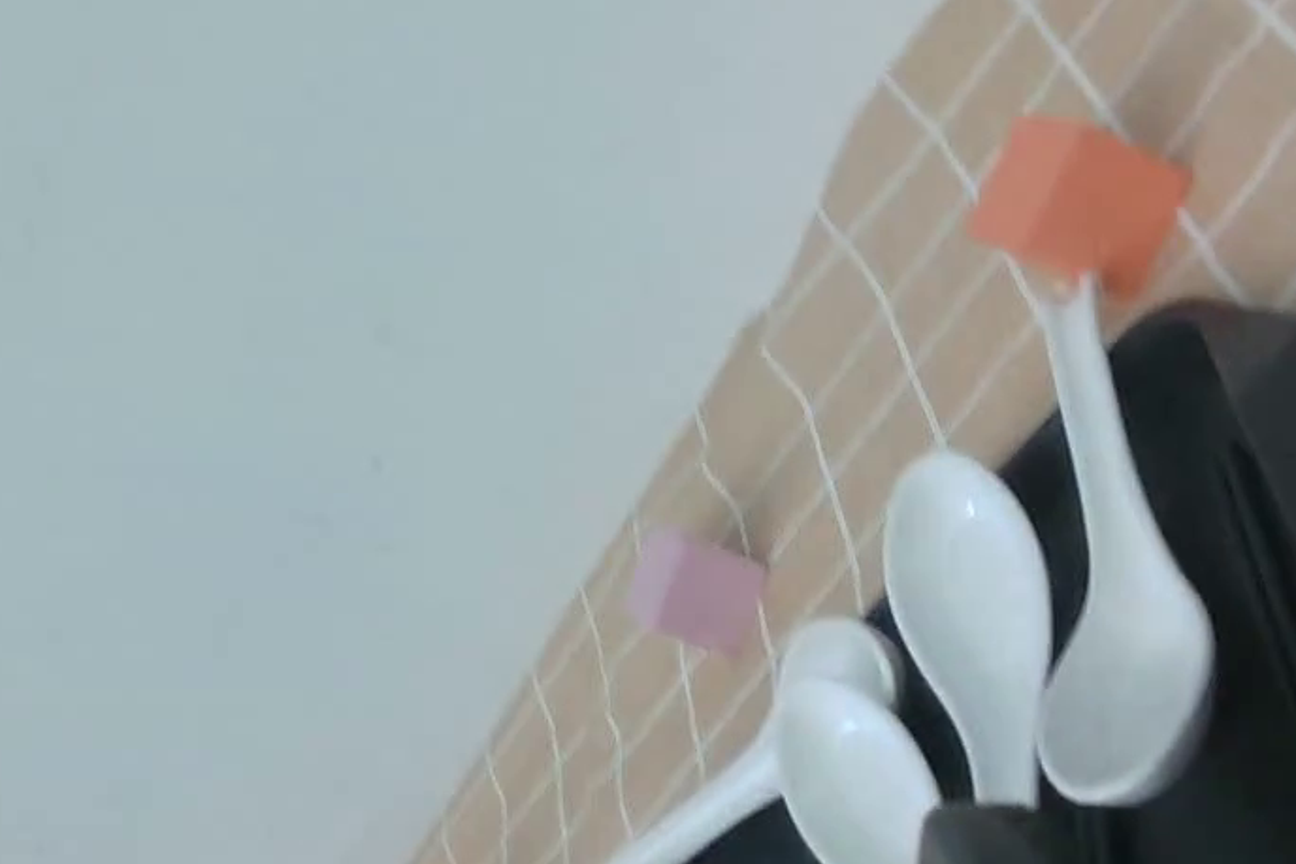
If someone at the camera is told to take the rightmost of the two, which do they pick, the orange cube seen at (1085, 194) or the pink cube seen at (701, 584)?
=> the orange cube
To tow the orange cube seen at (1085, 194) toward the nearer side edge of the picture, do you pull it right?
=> yes
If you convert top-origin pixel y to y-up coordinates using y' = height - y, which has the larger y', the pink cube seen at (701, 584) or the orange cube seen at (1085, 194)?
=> the orange cube
